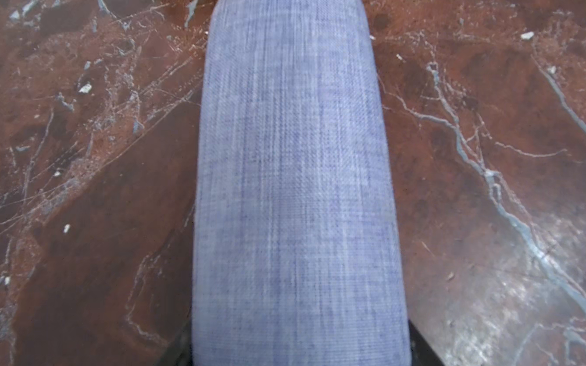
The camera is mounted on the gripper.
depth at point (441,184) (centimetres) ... 11.3
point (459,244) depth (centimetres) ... 10.7
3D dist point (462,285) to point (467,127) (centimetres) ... 5.7
